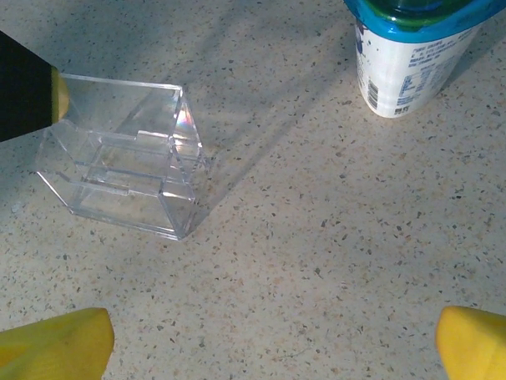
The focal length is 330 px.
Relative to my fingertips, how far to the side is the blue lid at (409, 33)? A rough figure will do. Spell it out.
Sixty-two millimetres to the right.
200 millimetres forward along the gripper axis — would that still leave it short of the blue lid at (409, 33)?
No.
